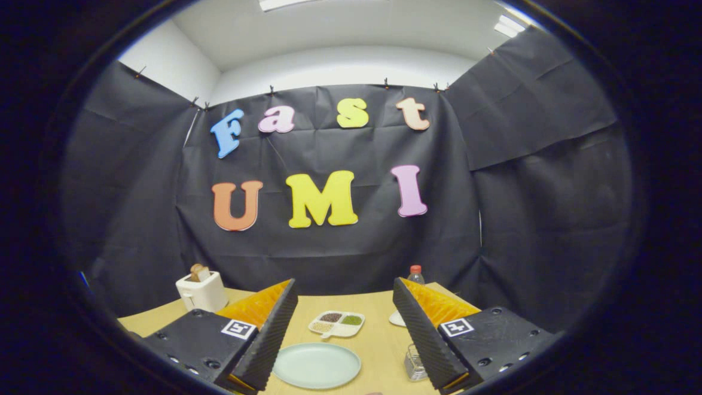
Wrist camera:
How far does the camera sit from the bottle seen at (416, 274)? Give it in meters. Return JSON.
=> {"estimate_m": 0.481}
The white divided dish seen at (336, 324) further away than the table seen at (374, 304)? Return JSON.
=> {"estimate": false}
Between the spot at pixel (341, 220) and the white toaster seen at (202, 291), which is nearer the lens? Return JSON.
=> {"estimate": "white toaster seen at (202, 291)"}
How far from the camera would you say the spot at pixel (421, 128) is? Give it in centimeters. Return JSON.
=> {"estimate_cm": 109.2}
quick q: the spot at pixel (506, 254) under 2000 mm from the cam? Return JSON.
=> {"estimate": true}
